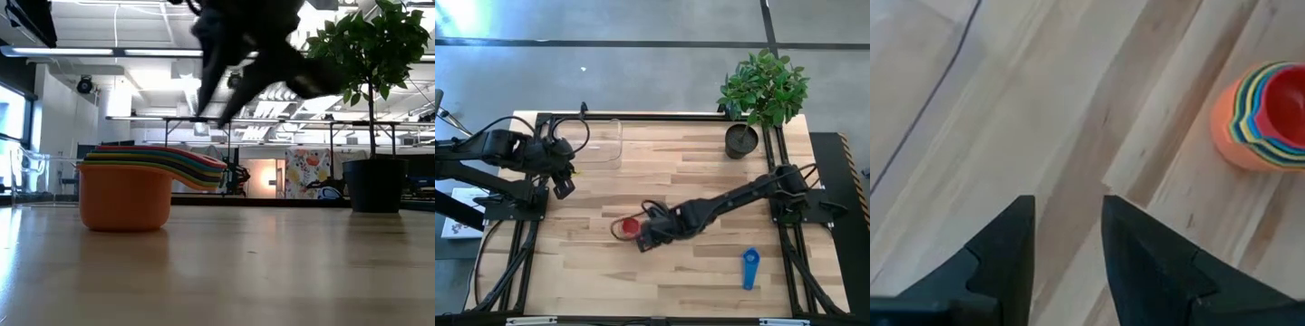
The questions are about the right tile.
1. Tell me the along-axis distance from the gripper's tips to the basket at (971, 0). Give it in cm. Use a full sentence.
Projected onto the approach axis, the distance from the fingertips to the basket at (971, 0) comes to 29.7cm.
2. how to center the jaws on the basket at (971, 0)? left or right, up or down, how much
Give it in cm. Use a full sentence.
The gripper is lined up with the basket at (971, 0) once it moves 7.1cm to the left and 5.1cm up.
